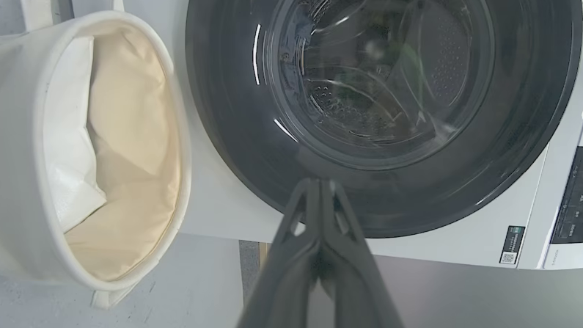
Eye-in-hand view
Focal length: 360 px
greater camera distance (the point at (354,122), the point at (14,47)):
The point at (354,122)
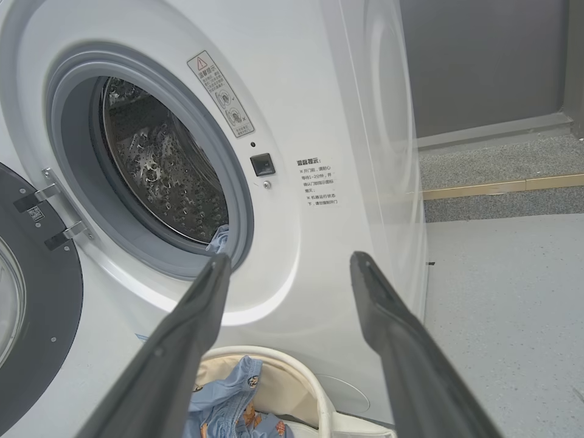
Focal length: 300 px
greater camera distance (the point at (496,203), the point at (54,348)):
The point at (496,203)
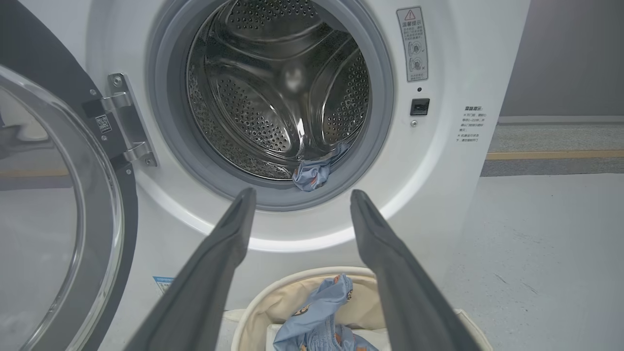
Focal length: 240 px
greater camera distance (the point at (140,267), the point at (392,173)):
The point at (140,267)
